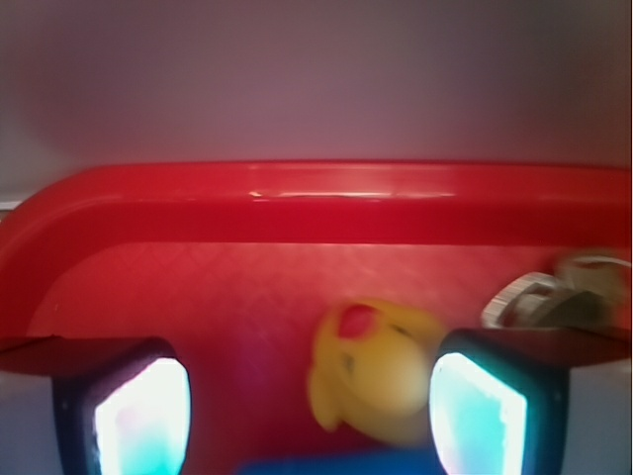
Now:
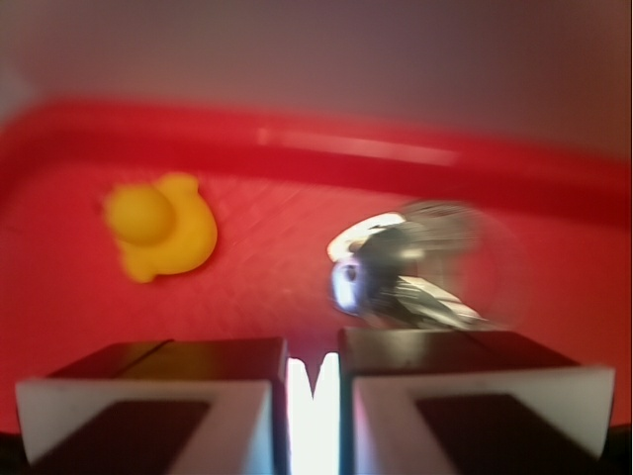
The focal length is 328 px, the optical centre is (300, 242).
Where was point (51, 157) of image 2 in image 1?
[77, 232]
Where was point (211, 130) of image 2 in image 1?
[296, 183]
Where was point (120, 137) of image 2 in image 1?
[172, 201]
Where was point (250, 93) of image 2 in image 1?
[346, 132]
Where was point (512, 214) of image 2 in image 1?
out of view
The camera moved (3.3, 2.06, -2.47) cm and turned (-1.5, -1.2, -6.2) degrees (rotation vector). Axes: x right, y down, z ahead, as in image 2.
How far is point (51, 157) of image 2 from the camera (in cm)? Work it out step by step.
Match in image 1: (77, 232)
Lens distortion: too large to triangulate
Depth ≈ 12.0 cm
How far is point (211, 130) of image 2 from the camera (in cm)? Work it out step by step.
Match in image 1: (296, 183)
Lens distortion: small
With the camera's turn undone = (296, 183) rotated by (1.5, 1.2, 6.2) degrees = (310, 174)
Disparity in x = 310 - 211 = 99 px
Pixels from centre = 310 - 300 = 10 px
Depth = (focal length * move right - pixels from centre * move ahead) / disparity = (328 * 3.3 - 10 * (-2.47)) / 99 = (1082.4 - (-24.7)) / 99 = 1107.1 / 99 = 11.2 cm
